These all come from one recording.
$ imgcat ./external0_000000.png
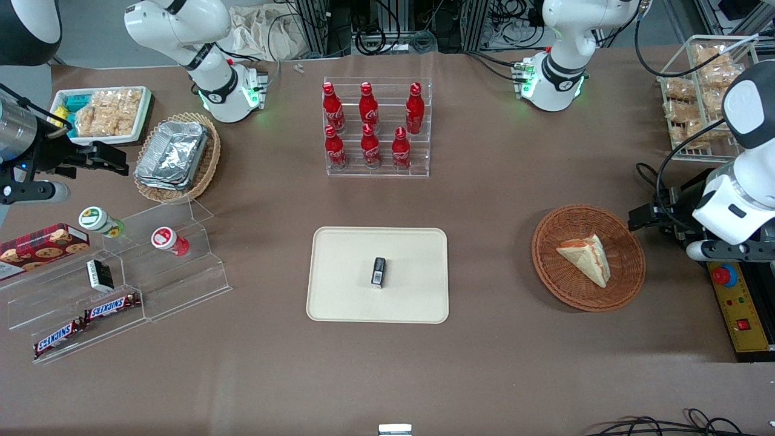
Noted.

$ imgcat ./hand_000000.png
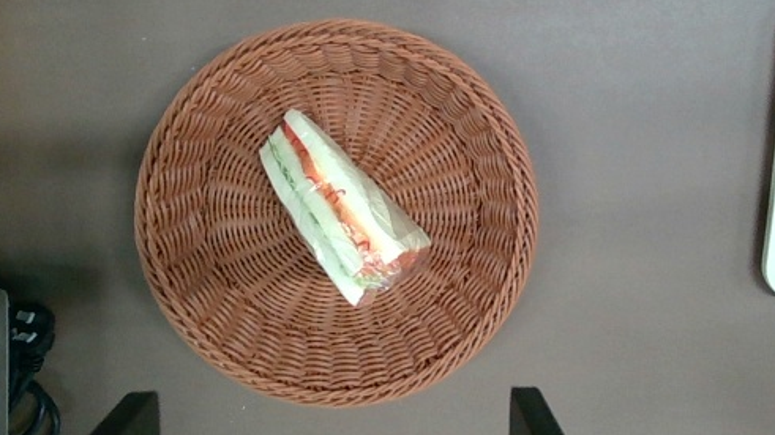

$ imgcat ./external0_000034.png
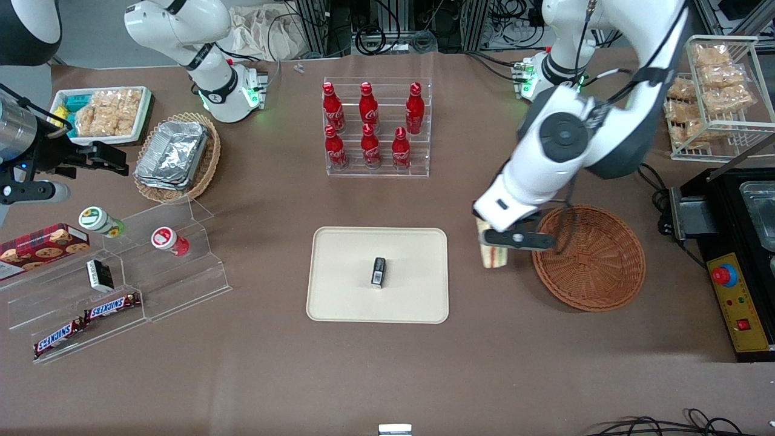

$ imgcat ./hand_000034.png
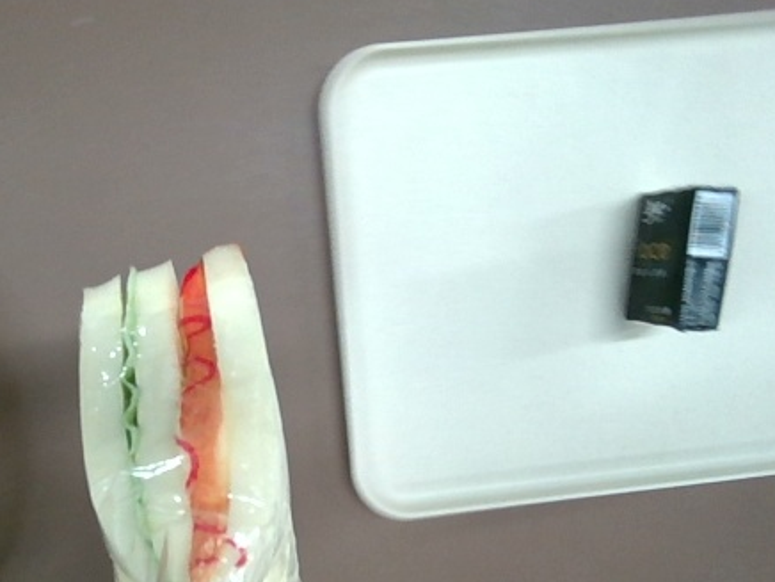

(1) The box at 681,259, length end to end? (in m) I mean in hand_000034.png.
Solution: 0.070
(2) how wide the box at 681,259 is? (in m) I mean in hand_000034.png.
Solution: 0.048
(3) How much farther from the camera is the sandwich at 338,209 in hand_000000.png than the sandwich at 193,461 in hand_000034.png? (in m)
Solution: 0.251
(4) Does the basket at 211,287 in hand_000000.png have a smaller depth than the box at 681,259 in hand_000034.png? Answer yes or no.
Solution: No.
